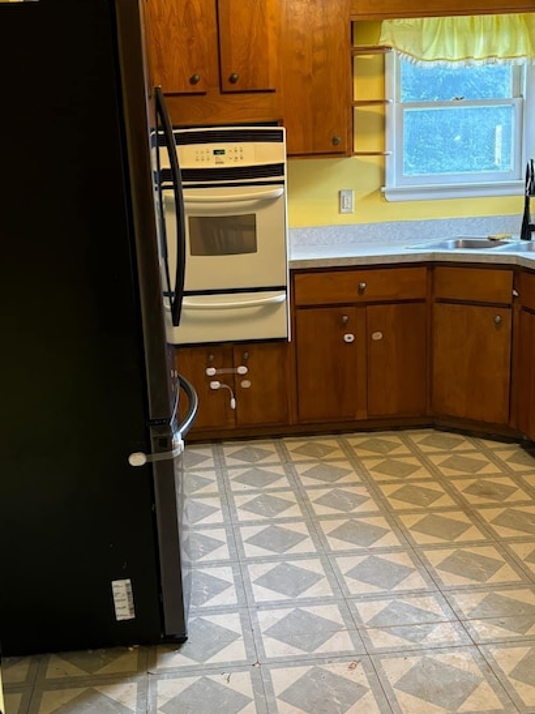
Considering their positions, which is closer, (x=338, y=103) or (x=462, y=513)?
(x=462, y=513)

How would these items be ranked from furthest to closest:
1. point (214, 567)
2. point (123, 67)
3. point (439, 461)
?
point (439, 461) → point (214, 567) → point (123, 67)

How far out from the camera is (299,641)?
225cm

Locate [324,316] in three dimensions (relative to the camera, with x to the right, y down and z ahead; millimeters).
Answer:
(271, -195, 3719)

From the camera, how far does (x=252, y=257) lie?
353 cm

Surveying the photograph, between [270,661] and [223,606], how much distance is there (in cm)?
32

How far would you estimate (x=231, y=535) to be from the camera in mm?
2885

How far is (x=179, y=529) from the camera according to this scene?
2159 millimetres

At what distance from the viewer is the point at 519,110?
4.19 m

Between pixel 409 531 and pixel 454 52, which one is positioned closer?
pixel 409 531

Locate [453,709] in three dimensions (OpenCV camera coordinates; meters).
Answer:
(0.46, 0.88, 1.95)

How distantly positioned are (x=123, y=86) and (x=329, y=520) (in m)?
1.81

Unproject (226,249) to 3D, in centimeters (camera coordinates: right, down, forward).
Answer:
(-19, -49, 351)

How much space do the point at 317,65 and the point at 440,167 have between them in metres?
0.94

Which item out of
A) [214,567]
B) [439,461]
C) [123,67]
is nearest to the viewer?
[123,67]

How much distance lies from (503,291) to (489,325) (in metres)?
0.17

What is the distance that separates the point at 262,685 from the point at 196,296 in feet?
6.26

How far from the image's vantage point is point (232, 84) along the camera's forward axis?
11.7 feet

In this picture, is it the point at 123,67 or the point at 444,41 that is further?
the point at 444,41

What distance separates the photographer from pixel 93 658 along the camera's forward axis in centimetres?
219

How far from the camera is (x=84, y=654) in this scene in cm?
221

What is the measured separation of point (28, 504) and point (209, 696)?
2.28 feet

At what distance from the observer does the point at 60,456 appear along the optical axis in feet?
6.67
